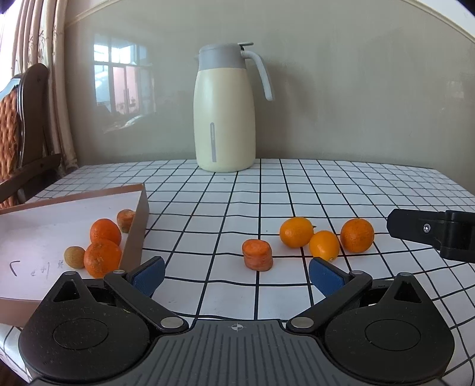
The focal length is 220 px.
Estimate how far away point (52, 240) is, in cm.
23.7
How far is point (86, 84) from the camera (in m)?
0.505
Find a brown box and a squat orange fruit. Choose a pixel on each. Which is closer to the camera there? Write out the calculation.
Brown box: pixel (73, 212), depth ≈ 27.5 cm
Squat orange fruit: pixel (296, 232), depth ≈ 22.0 cm
Comparison: 22.0 < 27.5
Closer: squat orange fruit
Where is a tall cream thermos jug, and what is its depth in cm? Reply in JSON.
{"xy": [223, 103], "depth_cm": 39.1}
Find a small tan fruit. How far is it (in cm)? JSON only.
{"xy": [73, 254], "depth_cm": 18.5}
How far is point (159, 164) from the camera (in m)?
0.531
